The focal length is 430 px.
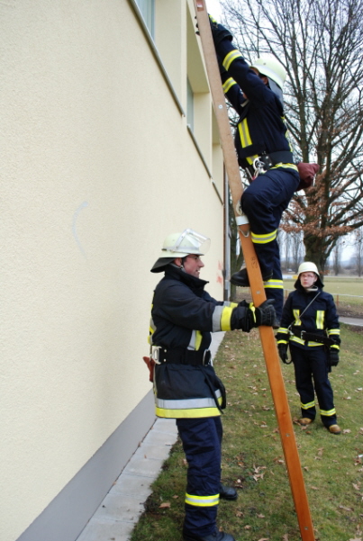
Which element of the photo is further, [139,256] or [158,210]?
[158,210]

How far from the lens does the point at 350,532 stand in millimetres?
3156

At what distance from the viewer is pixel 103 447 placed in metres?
3.22

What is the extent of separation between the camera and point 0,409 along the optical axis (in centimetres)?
193

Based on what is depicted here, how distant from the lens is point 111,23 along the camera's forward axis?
3.33 m

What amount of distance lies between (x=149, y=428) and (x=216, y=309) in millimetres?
2592

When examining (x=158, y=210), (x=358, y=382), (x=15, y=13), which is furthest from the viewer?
(x=358, y=382)

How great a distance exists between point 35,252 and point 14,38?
1.01 m

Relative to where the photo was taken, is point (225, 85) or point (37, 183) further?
point (225, 85)

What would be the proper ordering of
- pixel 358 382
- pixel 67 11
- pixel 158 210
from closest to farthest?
pixel 67 11 → pixel 158 210 → pixel 358 382

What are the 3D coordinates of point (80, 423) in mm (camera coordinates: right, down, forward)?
(-653, 991, 2793)

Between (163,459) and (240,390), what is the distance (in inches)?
117

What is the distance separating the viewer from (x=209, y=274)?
11.1 m

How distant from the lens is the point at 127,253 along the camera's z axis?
3791mm

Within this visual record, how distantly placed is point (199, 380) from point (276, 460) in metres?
1.96

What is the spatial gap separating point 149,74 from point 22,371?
348cm

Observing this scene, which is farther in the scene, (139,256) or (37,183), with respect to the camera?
(139,256)

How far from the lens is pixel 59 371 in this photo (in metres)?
2.50

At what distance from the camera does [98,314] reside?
3.10 m

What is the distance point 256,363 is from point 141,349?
16.4 feet

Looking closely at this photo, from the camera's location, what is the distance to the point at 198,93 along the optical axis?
10.4 metres

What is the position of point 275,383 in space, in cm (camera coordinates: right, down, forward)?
(63, 76, 289)

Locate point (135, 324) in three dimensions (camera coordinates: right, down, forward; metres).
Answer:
(-0.44, 0.52, 4.11)
